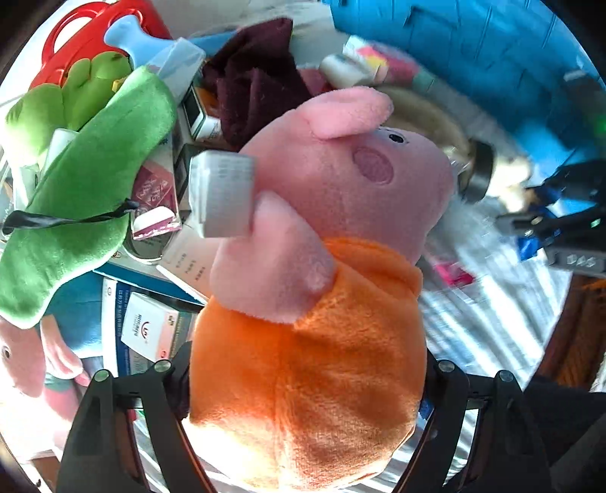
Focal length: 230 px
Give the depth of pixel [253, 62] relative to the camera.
15.1 cm

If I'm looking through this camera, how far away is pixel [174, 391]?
6.9 cm

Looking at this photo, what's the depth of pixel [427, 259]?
18.8 cm

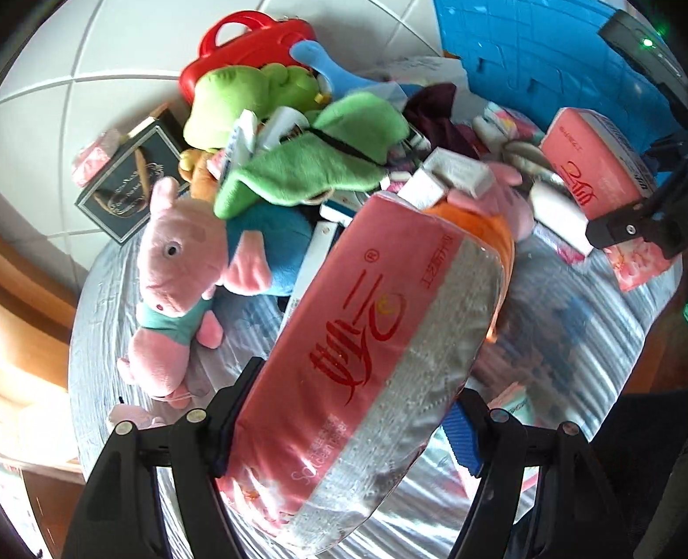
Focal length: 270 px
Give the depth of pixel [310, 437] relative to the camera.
6.5 cm

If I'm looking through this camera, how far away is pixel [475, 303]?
7.4 cm

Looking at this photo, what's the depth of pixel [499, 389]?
19.8 cm

